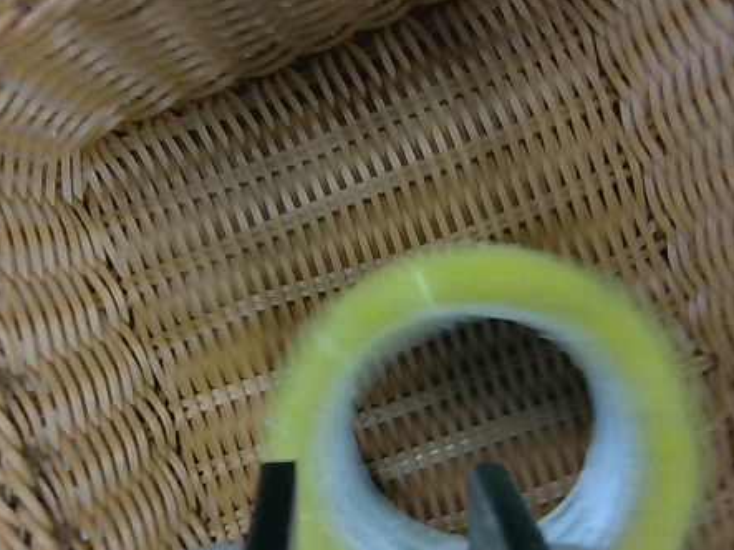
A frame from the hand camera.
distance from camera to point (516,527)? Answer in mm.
Roughly 133 mm.

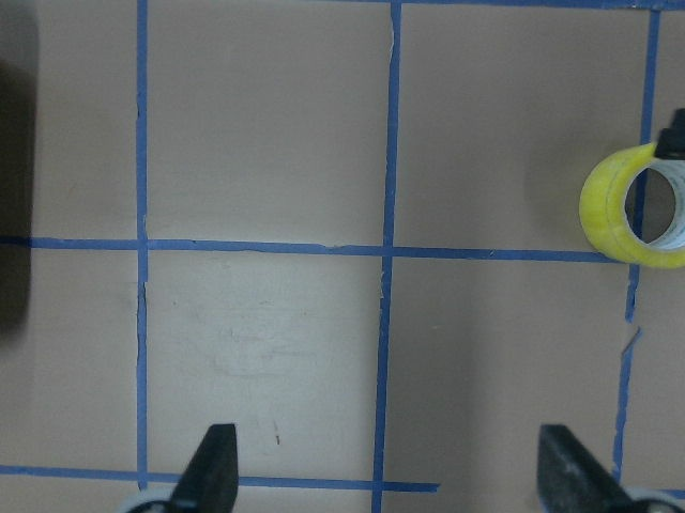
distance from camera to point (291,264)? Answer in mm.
Roughly 490 mm.

